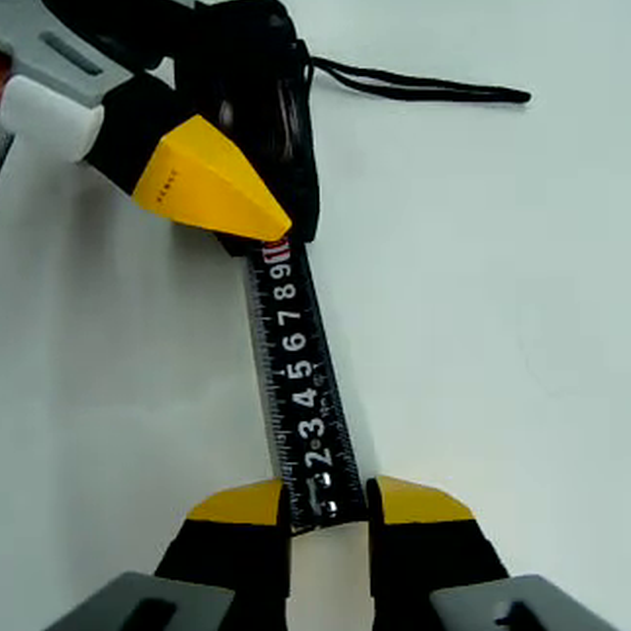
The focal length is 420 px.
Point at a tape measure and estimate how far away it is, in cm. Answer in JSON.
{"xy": [312, 449], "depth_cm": 11.7}
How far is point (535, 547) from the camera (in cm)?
10.8
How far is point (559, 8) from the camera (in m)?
0.292
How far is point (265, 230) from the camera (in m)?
0.129
